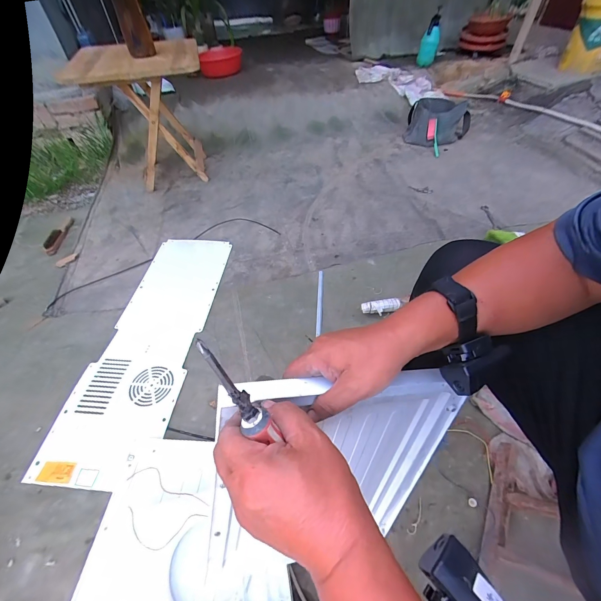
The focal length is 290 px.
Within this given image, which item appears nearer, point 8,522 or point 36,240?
point 8,522

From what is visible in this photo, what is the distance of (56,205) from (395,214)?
5.061 feet

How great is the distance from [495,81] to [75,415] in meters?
2.500

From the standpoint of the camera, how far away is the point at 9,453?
0.686 m

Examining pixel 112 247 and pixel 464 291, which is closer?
pixel 464 291

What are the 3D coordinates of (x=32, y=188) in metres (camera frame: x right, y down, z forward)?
(-1.246, -0.522, 1.366)

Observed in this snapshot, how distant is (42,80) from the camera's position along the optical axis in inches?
56.06

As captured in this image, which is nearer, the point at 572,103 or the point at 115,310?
the point at 115,310

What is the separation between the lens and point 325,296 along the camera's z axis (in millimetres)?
956

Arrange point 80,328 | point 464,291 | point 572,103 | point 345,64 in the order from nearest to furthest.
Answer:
point 464,291, point 80,328, point 572,103, point 345,64

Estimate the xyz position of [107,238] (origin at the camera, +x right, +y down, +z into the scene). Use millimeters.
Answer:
(-782, -249, 1189)

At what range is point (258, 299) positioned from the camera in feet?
3.179

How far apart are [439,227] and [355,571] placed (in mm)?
1190

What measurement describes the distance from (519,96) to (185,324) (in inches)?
81.92

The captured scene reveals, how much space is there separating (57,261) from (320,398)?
4.154 feet

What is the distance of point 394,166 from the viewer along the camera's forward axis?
1.443m

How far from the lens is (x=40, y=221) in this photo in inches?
50.40

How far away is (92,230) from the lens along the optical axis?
48.81 inches

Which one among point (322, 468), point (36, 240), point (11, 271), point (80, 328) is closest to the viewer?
point (322, 468)

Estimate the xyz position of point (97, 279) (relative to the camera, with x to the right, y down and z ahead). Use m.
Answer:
(-0.726, -0.074, 1.051)

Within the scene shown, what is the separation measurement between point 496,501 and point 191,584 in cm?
59.5

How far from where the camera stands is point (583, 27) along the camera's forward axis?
4.937 ft

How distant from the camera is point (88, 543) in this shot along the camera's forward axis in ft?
1.927
